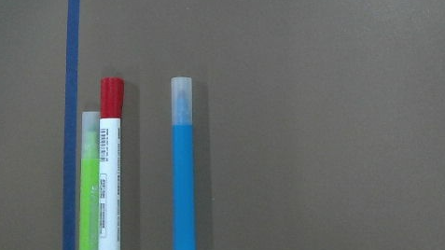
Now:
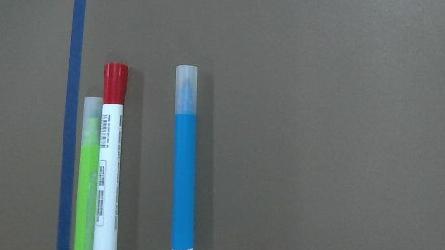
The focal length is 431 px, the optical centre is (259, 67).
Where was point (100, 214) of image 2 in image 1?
[103, 226]
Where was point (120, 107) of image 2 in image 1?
[118, 120]
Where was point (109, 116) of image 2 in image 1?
[107, 130]
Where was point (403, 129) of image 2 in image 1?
[397, 132]
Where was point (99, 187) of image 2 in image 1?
[100, 200]
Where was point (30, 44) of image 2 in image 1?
[26, 60]
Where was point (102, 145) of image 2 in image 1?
[101, 159]
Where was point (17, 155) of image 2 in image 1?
[19, 170]
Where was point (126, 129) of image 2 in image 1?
[124, 140]
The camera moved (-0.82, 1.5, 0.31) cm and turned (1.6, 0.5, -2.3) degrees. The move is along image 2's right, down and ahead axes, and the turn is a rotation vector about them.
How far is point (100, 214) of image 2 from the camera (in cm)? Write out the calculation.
Same point in image 1: (103, 226)
Lens distortion: small
Corrected for the turn = (103, 226) rotated by (-1.6, -0.5, 2.3) degrees = (90, 234)
Shift in y = 234 - 214 = 20 px
Pixels from centre = 234 - 67 = 167 px
Depth = (focal length * move down - pixels from centre * move ahead) / shift = (431 * 1.5 - 167 * 0.31) / 20 = (646.5 - 51.77) / 20 = 594.73 / 20 = 29.7 cm
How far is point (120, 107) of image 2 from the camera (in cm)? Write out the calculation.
Same point in image 1: (118, 120)
Lens distortion: small
Corrected for the turn = (118, 120) rotated by (-1.6, -0.5, 2.3) degrees = (111, 127)
Shift in y = 127 - 107 = 20 px
Pixels from centre = 127 - 67 = 60 px
Depth = (focal length * move down - pixels from centre * move ahead) / shift = (431 * 1.5 - 60 * 0.31) / 20 = (646.5 - 18.6) / 20 = 627.9 / 20 = 31.4 cm
